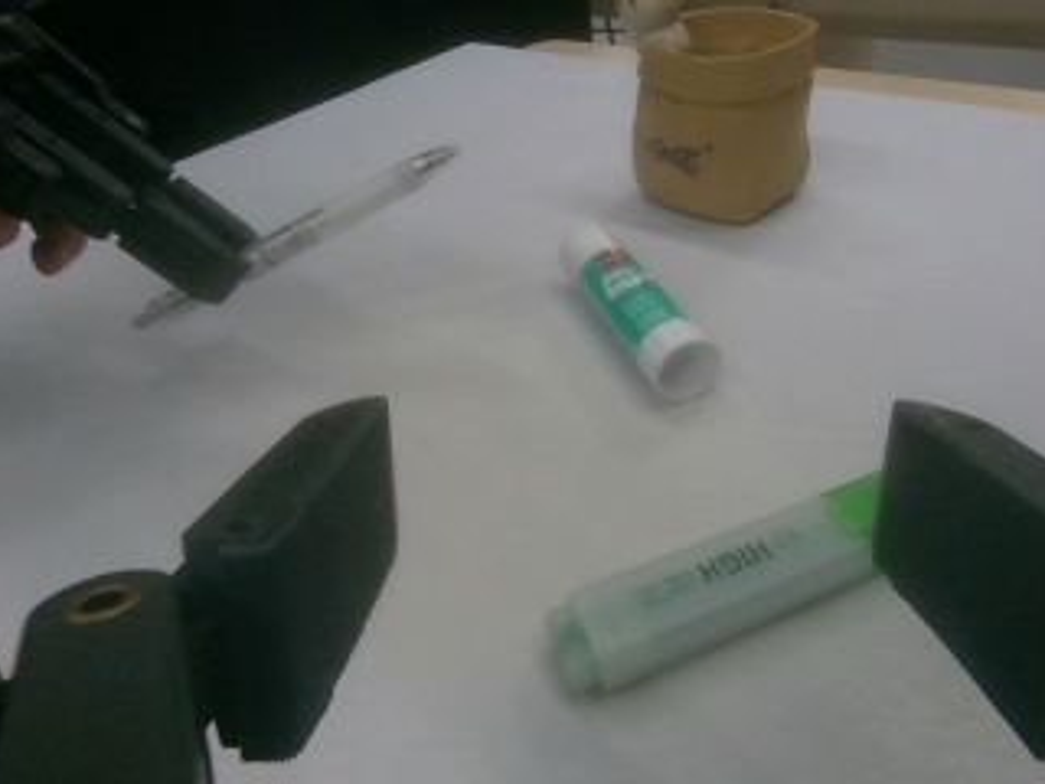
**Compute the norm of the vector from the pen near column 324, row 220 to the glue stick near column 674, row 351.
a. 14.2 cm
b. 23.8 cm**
a

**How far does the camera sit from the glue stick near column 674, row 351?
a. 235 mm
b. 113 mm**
a

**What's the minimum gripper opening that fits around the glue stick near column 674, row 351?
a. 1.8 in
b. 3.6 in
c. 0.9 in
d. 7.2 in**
c

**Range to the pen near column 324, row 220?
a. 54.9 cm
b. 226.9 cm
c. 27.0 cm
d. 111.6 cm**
c

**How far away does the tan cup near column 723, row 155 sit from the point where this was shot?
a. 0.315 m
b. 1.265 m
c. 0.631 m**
a

